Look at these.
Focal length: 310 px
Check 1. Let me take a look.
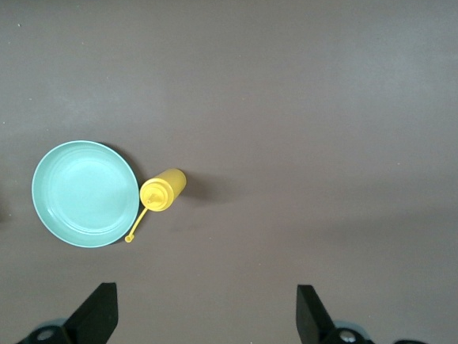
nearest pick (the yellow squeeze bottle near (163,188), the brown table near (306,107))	yellow squeeze bottle
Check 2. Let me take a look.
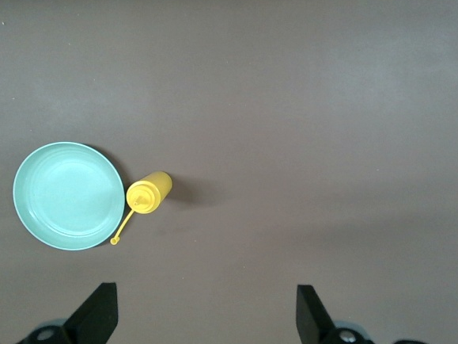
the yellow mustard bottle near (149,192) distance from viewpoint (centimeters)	42.9
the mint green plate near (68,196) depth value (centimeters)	56.4
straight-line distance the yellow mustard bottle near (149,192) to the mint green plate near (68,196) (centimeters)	23.0
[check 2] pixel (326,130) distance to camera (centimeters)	56.1
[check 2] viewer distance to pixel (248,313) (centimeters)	60.4
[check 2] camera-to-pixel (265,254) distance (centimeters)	58.9
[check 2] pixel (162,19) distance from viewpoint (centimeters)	53.1
